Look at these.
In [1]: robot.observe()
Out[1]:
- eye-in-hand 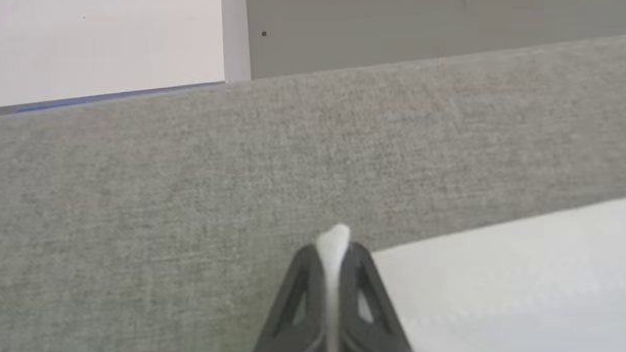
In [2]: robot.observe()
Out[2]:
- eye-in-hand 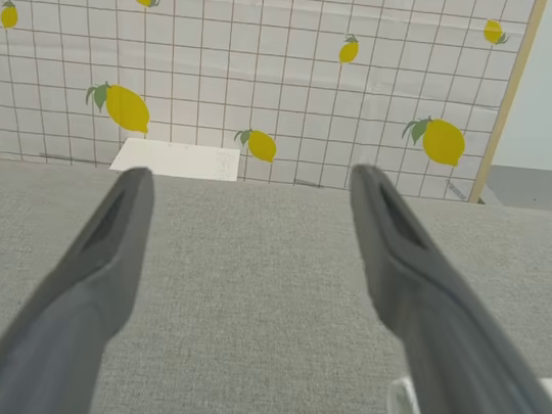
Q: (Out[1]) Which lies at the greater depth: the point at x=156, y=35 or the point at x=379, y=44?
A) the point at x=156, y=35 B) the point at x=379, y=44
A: B
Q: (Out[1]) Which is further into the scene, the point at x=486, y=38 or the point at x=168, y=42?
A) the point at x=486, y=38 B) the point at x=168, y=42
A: A
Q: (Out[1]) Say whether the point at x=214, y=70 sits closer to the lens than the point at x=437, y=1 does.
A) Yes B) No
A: A
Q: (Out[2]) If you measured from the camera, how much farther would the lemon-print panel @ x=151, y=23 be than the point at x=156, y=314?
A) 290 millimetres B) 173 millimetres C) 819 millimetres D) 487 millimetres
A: D
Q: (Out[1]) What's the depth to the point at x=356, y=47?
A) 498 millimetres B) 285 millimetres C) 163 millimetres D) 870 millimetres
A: A
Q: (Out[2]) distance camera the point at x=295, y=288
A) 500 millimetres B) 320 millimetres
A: B
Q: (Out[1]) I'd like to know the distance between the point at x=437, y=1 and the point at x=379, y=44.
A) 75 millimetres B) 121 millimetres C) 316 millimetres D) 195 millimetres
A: A
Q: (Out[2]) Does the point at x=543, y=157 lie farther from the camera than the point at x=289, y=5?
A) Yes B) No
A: A
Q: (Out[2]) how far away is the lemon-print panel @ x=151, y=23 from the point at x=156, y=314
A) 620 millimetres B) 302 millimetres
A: A
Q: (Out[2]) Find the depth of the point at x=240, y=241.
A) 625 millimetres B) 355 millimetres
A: B
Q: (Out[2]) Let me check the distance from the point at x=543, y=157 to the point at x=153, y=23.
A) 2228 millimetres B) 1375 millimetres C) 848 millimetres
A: C
